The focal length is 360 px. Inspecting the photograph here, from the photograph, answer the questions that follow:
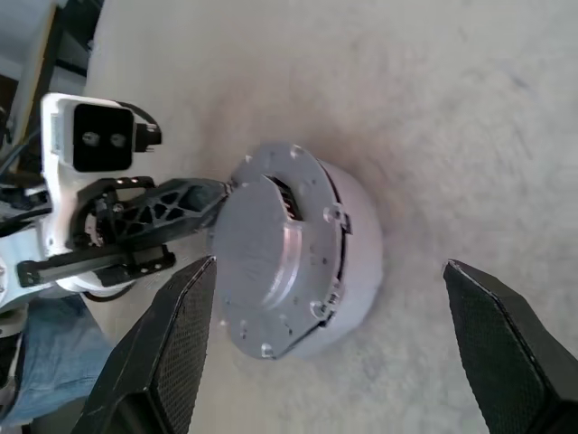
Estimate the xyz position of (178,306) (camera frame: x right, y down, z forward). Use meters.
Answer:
(-0.023, 0.019, 0.076)

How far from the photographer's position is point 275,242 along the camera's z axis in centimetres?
14.0

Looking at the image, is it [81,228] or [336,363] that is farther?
[81,228]

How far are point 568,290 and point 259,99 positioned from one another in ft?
0.624

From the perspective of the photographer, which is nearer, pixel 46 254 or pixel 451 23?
pixel 451 23

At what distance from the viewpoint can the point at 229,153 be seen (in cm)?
24.9

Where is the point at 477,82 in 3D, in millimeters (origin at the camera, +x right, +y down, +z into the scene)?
(73, -50, 134)

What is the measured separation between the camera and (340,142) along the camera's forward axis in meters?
0.177

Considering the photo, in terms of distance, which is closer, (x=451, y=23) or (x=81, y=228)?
(x=451, y=23)

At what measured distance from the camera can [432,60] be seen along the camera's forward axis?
0.149 metres

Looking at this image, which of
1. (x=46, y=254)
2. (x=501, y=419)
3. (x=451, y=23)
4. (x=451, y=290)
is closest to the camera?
(x=501, y=419)

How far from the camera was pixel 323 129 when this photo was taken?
0.614 feet

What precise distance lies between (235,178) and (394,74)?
9.1 cm

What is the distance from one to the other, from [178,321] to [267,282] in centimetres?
7.1

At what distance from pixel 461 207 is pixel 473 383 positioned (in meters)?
0.067

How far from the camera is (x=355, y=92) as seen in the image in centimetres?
17.6

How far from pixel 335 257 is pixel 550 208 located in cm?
7.0

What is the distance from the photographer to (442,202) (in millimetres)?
137

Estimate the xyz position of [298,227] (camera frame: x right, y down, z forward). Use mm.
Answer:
(6, 5, 140)

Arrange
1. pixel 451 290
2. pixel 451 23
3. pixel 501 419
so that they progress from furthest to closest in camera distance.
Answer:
pixel 451 23 > pixel 451 290 > pixel 501 419

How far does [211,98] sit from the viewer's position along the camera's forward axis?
27.7 centimetres

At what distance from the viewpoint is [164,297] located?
0.080 m
